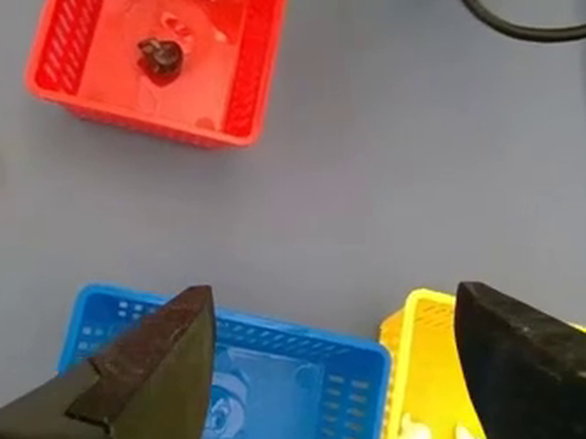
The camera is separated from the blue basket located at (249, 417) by 311 mm.
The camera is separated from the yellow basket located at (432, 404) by 341 mm.
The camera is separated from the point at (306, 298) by 334 mm.
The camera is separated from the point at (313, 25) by 371 mm.
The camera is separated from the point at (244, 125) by 299 mm.
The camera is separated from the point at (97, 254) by 306 mm.
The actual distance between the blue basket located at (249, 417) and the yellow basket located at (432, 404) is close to 112 mm.
